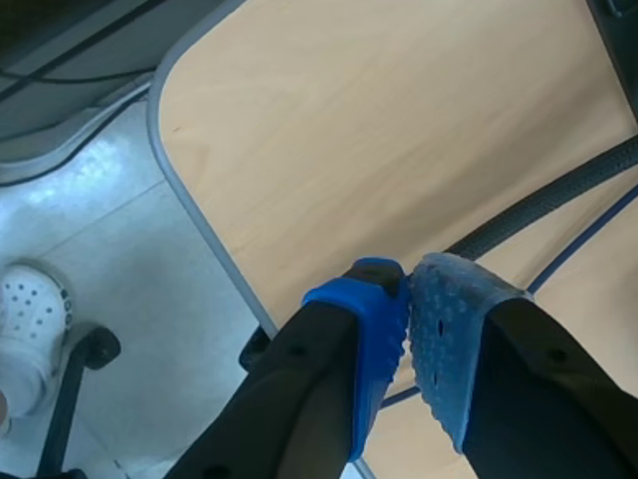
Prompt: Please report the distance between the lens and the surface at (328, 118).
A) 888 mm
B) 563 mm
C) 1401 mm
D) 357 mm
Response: D) 357 mm

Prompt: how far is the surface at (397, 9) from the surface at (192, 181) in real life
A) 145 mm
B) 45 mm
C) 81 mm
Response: A) 145 mm

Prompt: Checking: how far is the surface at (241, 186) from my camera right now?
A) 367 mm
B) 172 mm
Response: A) 367 mm

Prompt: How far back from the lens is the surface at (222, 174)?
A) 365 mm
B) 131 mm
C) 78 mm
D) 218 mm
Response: A) 365 mm

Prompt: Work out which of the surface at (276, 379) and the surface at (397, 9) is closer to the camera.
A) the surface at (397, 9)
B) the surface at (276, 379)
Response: B) the surface at (276, 379)

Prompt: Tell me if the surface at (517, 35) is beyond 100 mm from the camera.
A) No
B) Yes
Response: B) Yes

